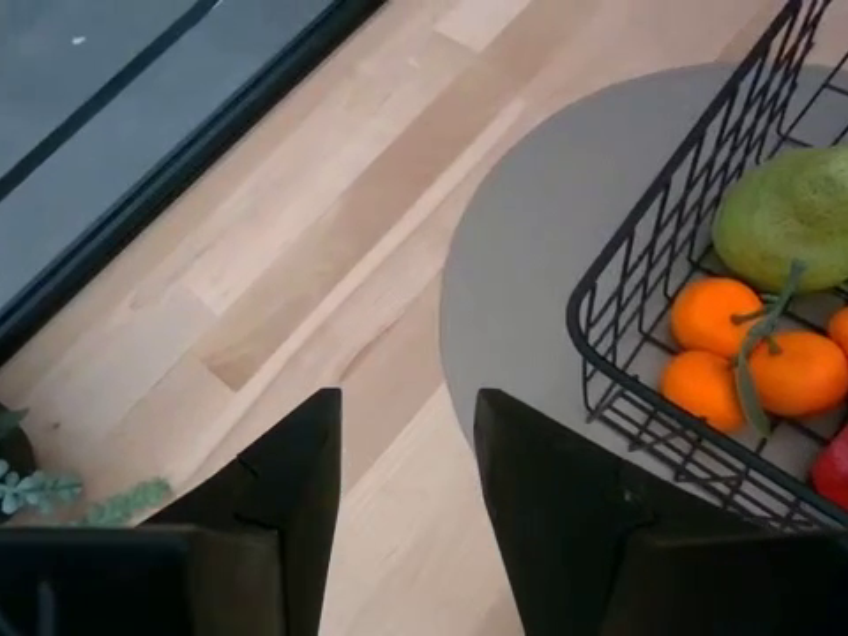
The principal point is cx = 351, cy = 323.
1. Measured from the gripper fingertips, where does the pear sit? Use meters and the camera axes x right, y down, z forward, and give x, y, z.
(0.212, -0.071, 0.162)
